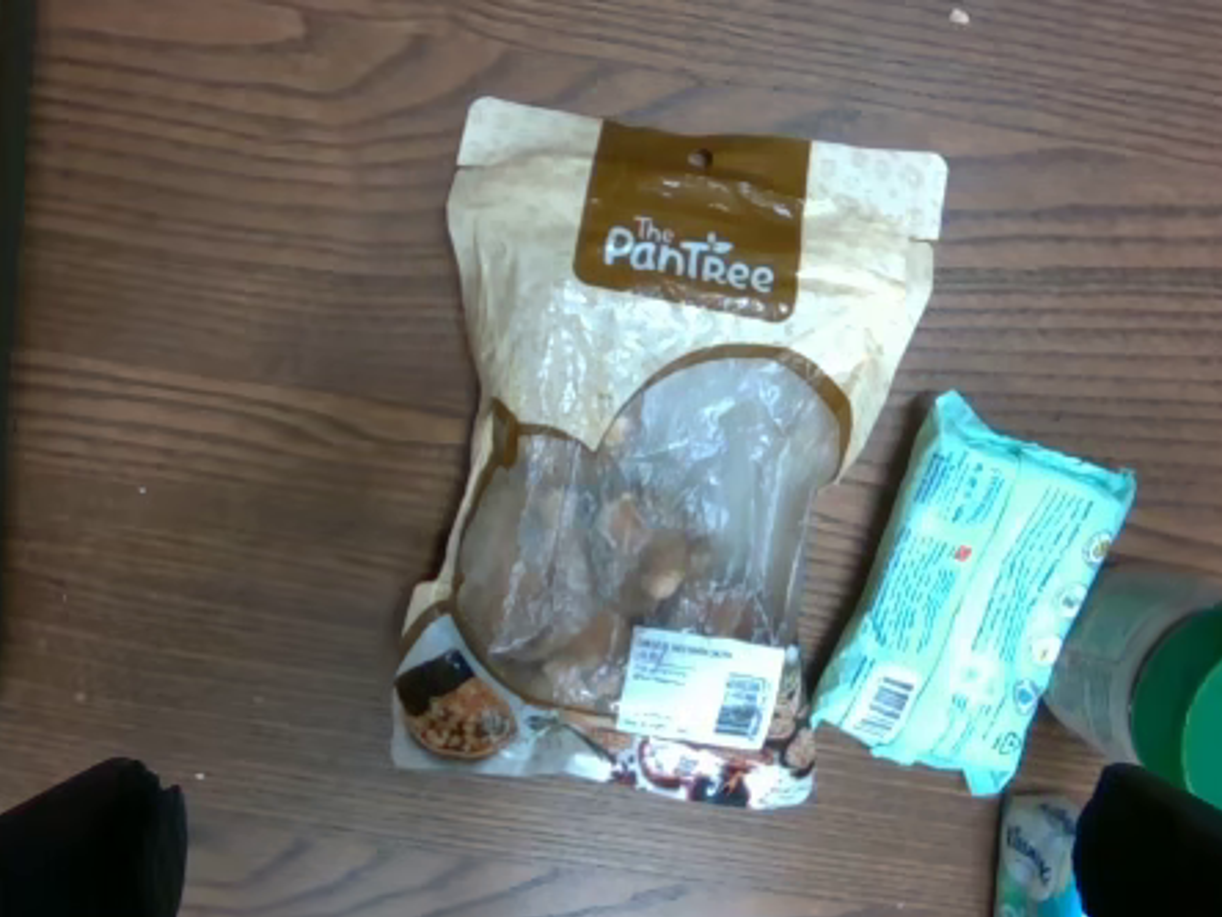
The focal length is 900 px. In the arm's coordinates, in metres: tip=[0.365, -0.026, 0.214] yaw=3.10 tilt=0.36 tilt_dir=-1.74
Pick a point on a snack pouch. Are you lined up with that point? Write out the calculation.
Snack pouch: at (697, 271)
Where the gripper would land: (569, 543)
Offset right in the image ≈ 0.039 m
Offset up in the image ≈ 0.085 m
Image right, in the arm's axes = (cos(yaw), sin(yaw)) = (cos(3.10), sin(3.10)) = (-0.999, 0.042)
Image up, in the arm's axes = (-sin(yaw), cos(yaw)) = (-0.042, -0.999)
Move = offset right * image right + offset up * image up = 0.039 * (-0.999, 0.042) + 0.085 * (-0.042, -0.999) = (-0.043, -0.083) m
Target = tip + move = (0.365, -0.026) + (-0.043, -0.083) = (0.322, -0.109) m
Length of the move = sqrt((-0.043)^2 + (-0.083)^2) = 0.093 m
Lined up (within 0.02 m)? 0.093 >= 0.02, so no
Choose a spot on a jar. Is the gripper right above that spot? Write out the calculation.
Jar: at (1217, 689)
Where the gripper would land: (569, 543)
Offset right in the image ≈ 0.176 m
Offset up in the image ≈ -0.032 m
Image right, in the arm's axes = (cos(yaw), sin(yaw)) = (cos(3.10), sin(3.10)) = (-0.999, 0.042)
Image up, in the arm's axes = (-sin(yaw), cos(yaw)) = (-0.042, -0.999)
Move = offset right * image right + offset up * image up = 0.176 * (-0.999, 0.042) + (-0.032) * (-0.042, -0.999) = (-0.174, 0.039) m
Target = tip + move = (0.365, -0.026) + (-0.174, 0.039) = (0.191, 0.013) m
Length of the move = sqrt((-0.174)^2 + 0.039^2) = 0.178 m
Lined up (within 0.02 m)? 0.178 >= 0.02, so no
